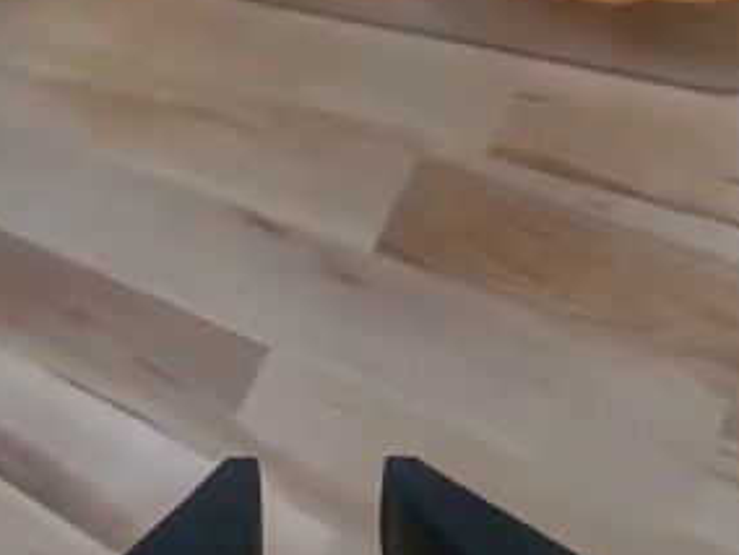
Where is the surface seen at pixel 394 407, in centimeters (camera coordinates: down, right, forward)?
(4.2, 0.7, 27.5)

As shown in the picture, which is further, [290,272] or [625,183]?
[290,272]

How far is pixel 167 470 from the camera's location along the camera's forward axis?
0.29m

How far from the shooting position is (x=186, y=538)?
7.7 centimetres

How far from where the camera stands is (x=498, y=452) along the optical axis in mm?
262

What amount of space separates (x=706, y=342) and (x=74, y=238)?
0.23 metres

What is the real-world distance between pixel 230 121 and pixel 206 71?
2.7 centimetres

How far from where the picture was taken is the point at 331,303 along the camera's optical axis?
29.4 centimetres

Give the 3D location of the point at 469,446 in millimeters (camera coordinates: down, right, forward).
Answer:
(53, 30, 265)

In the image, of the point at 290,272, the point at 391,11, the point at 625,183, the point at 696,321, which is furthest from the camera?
the point at 391,11

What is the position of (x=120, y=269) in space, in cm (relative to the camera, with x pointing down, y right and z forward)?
(-0.3, -9.7, 32.3)

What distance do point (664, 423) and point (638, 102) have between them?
0.10 meters

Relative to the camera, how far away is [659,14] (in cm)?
29.8

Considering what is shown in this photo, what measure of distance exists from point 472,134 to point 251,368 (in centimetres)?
11.1

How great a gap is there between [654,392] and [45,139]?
0.859 ft

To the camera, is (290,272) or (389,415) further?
(290,272)

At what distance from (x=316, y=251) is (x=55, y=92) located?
15.3 centimetres

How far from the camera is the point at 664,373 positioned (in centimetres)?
25.8

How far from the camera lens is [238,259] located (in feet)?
1.02

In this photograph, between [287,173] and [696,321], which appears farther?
[287,173]

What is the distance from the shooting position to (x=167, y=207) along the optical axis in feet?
1.07

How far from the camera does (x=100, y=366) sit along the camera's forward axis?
1.019ft

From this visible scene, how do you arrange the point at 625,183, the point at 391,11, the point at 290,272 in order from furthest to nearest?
the point at 391,11 > the point at 290,272 > the point at 625,183
